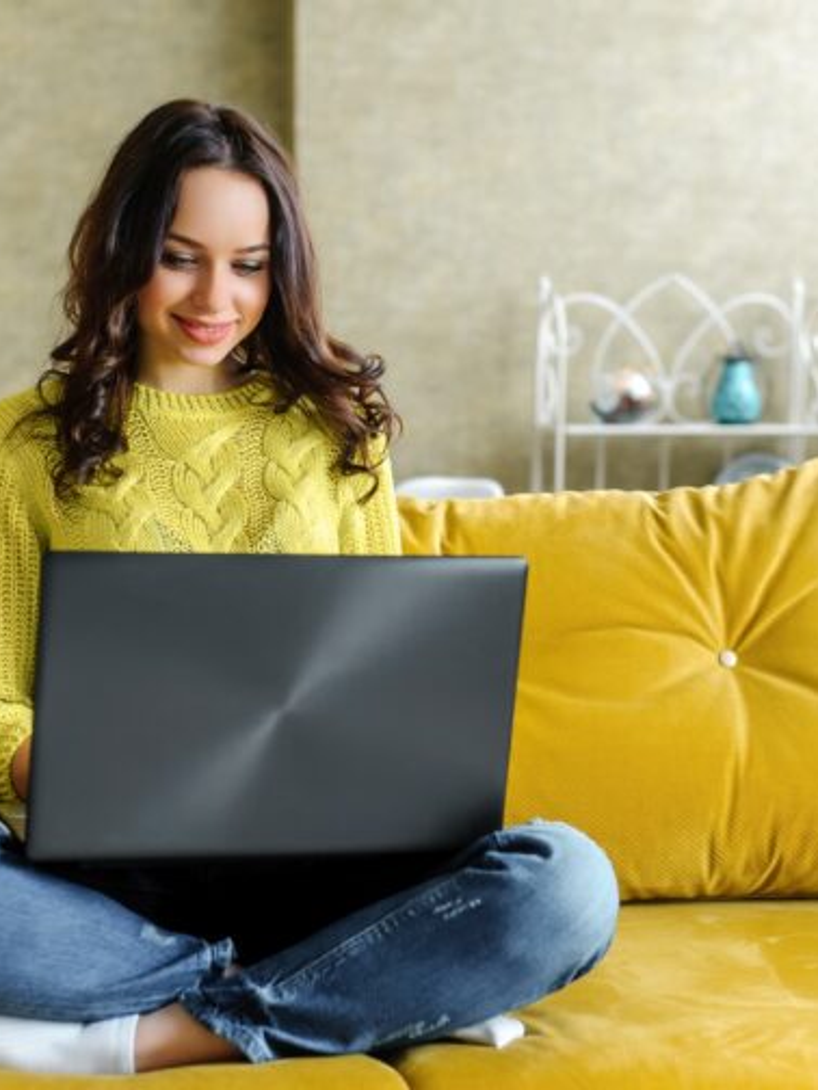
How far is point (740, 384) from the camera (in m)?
4.191
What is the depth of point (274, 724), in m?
1.283
